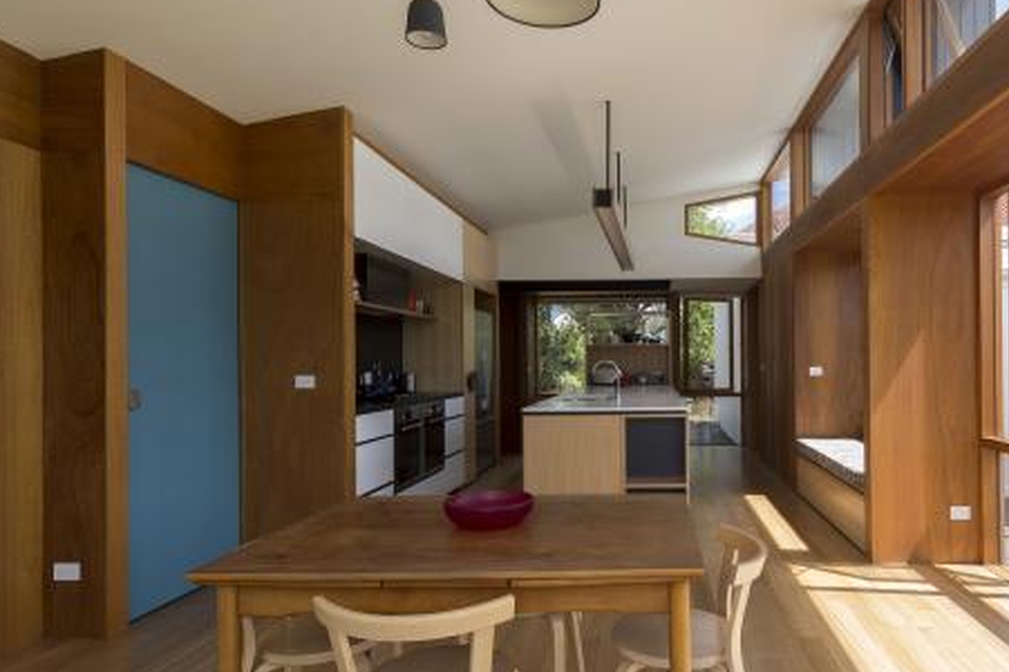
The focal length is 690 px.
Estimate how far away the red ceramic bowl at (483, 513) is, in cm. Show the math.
Edge pixels: (443, 508), (533, 508)
True span: about 26.9 cm
Span in pixels = 533 - 443 = 90 px
Depth = focal length * true span / span in pixels = 690 * 26.9 / 90 = 206.2 cm
